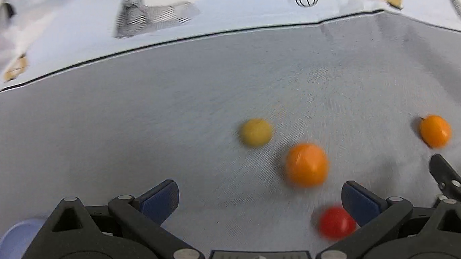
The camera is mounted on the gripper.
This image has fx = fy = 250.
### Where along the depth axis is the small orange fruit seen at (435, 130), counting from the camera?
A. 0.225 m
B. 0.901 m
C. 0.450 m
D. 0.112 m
A

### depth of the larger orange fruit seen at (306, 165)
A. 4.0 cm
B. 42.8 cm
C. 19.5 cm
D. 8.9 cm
C

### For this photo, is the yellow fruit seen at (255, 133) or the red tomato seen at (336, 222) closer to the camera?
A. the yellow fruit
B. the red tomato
B

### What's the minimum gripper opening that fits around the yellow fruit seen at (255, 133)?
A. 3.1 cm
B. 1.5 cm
A

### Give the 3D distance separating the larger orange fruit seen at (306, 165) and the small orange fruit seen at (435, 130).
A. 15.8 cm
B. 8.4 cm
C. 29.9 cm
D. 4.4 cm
A

